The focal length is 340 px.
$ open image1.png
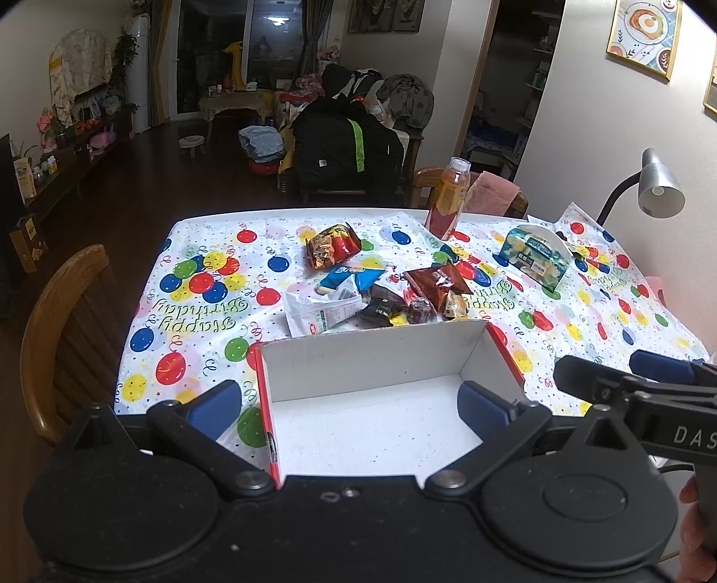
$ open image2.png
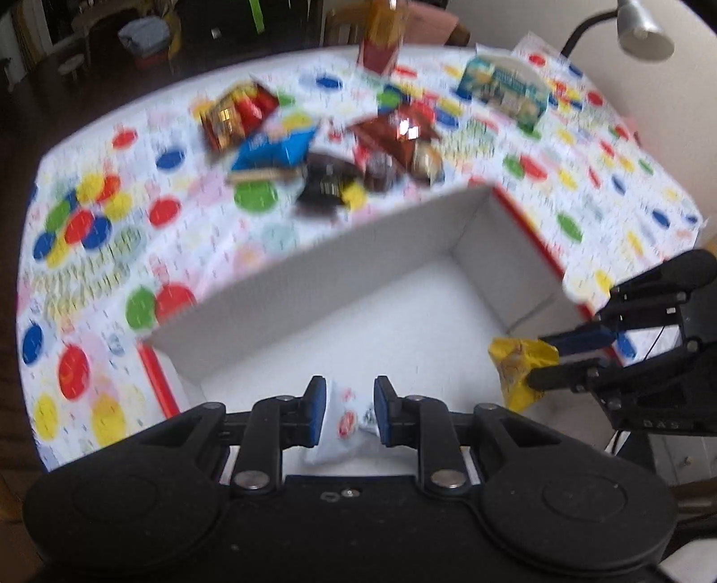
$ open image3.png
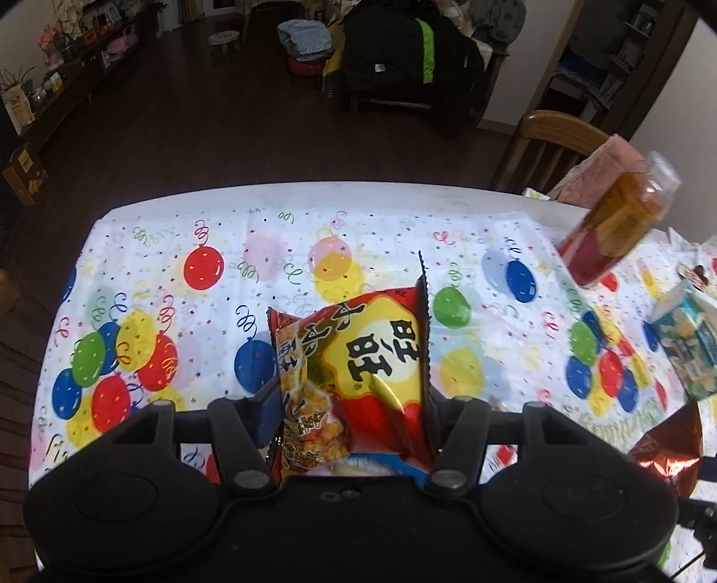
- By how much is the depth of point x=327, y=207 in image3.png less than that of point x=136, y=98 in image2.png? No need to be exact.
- 1064 millimeters.
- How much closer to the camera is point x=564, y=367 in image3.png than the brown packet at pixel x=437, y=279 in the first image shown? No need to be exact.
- 253 millimeters.
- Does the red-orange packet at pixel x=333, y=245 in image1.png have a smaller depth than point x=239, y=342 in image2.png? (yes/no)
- No.
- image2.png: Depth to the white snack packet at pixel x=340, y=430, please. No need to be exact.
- 249 millimeters.
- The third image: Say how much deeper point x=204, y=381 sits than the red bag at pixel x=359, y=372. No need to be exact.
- 122 millimeters.
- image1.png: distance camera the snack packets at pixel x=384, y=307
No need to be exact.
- 496 millimeters.
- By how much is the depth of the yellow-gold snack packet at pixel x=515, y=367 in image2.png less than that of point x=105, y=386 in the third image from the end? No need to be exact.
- 374 millimeters.
